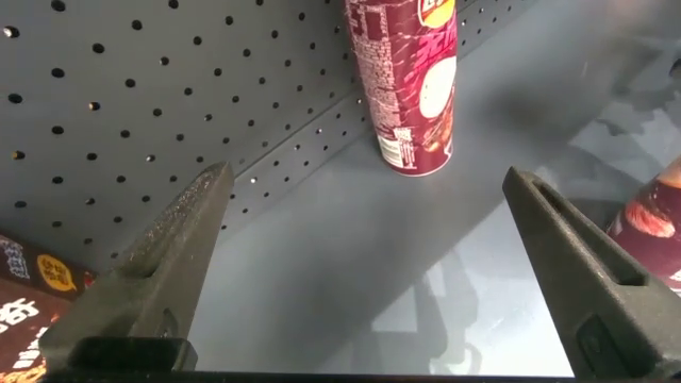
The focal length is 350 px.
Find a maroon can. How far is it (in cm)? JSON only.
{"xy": [402, 30], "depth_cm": 21.0}
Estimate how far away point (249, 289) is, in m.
0.300
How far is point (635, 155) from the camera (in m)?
0.288
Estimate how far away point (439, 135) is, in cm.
28.9
